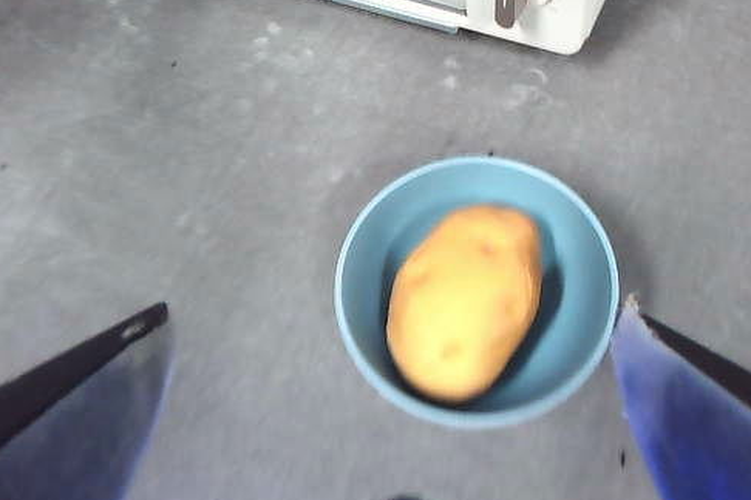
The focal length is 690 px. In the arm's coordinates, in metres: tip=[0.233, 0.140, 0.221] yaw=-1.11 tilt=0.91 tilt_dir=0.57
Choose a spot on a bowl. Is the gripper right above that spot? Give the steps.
Bowl: at (583, 307)
Where the gripper would land: (451, 481)
Error right in the image ≈ 0.062 m
Error up in the image ≈ 0.067 m
Image right, in the arm's axes = (cos(yaw), sin(yaw)) = (cos(-1.11), sin(-1.11)) = (0.445, -0.896)
Image up, in the arm's axes = (-sin(yaw), cos(yaw)) = (0.896, 0.445)
Move = error right · image right + error up · image up = 0.062 · (0.445, -0.896) + 0.067 · (0.896, 0.445) = (0.088, -0.026) m
Target = tip + move = (0.233, 0.140) + (0.088, -0.026) = (0.321, 0.114) m
Distance to move = √(0.088² + (-0.026)²) = 0.092 m
Lined up (within 0.02 m)? 0.092 ≥ 0.02, so no
